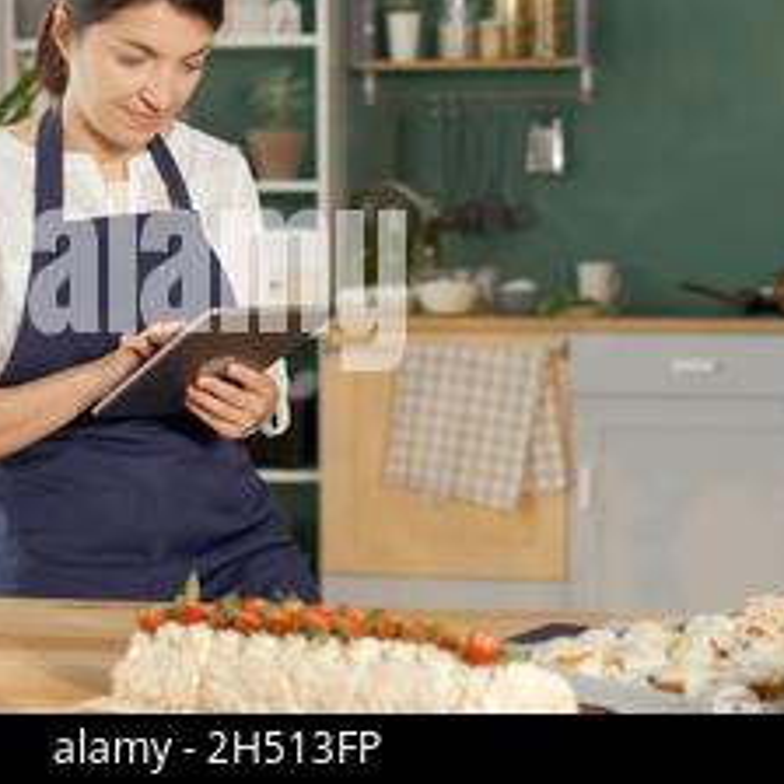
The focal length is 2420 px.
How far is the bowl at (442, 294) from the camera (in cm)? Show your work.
Edges: (414, 300), (479, 290)
Real size ≈ 16.3 cm
Size in the image = √((479 − 414)² + (300 − 290)²) = 66 px
Depth = focal length × real size / size in the image = 2420 × 16.3 / 66 = 597.7 cm
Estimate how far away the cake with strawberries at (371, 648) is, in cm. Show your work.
Edges: (108, 692), (576, 692)
Real size ≈ 37.9 cm
Size in the image = 576 − 108 = 468 px
Depth = focal length × real size / size in the image = 2420 × 37.9 / 468 = 196.0 cm
